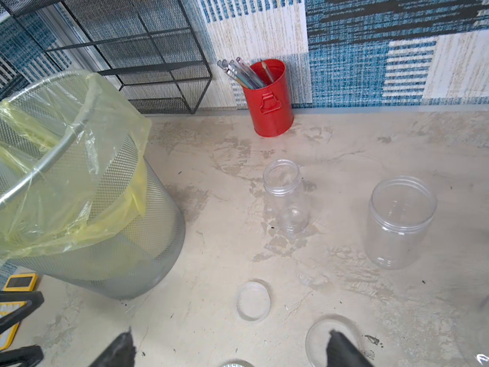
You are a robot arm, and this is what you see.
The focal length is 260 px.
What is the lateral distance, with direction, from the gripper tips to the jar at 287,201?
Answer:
Right by 0.079 m
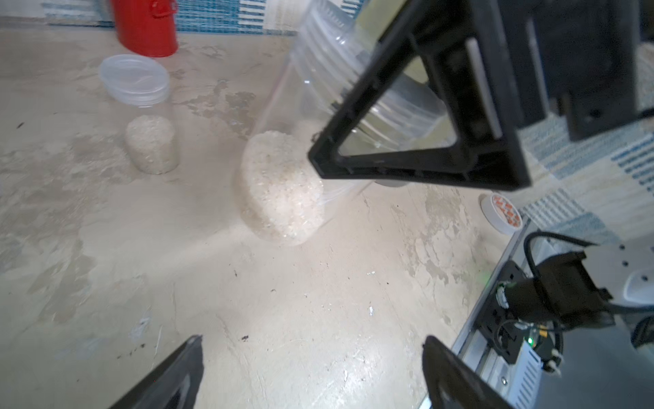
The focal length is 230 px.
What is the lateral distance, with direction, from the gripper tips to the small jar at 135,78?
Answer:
Left by 0.172 m
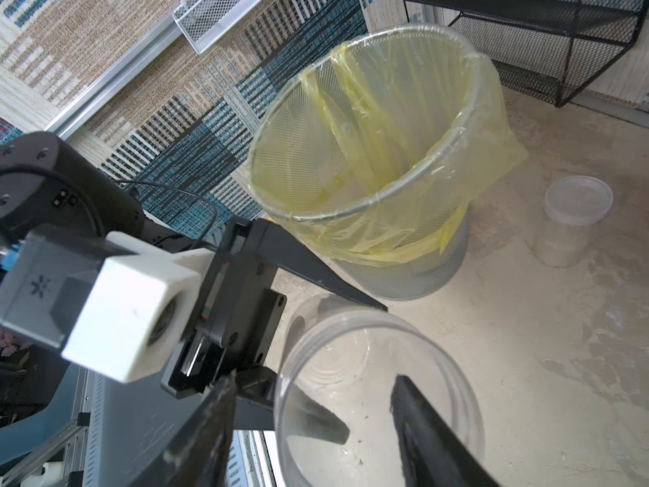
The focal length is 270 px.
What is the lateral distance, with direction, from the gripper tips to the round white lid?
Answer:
Right by 0.289 m
